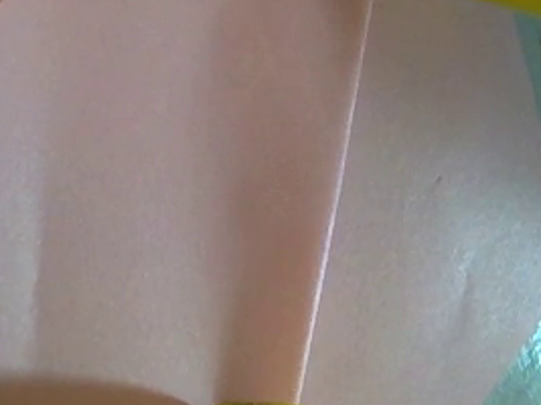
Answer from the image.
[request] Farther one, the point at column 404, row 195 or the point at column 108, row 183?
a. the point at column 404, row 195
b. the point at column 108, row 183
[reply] a
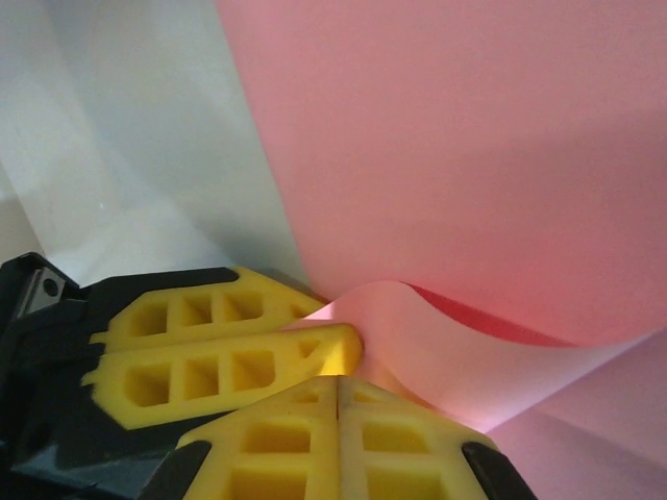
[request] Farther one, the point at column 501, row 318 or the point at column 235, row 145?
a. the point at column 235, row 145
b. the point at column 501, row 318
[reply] a
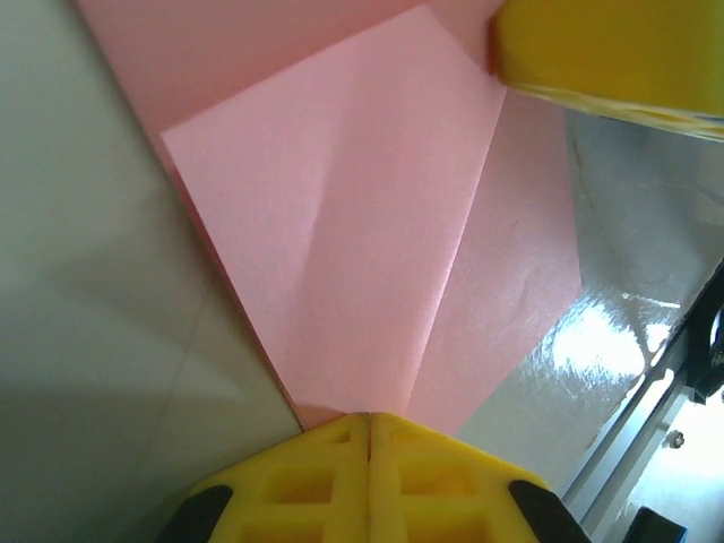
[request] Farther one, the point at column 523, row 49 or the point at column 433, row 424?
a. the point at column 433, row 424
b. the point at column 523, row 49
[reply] a
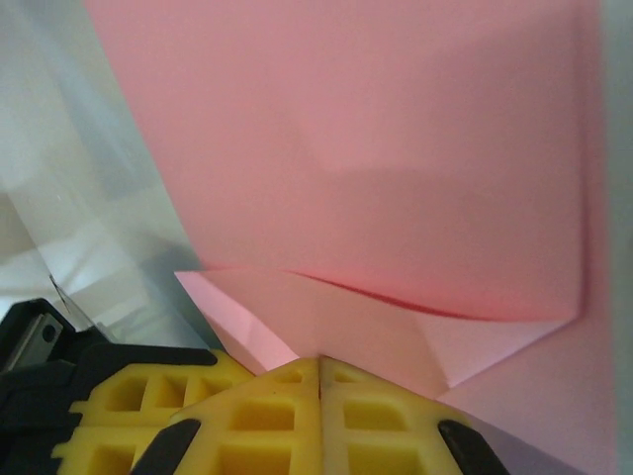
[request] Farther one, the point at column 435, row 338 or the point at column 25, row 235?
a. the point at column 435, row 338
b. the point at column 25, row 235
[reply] b
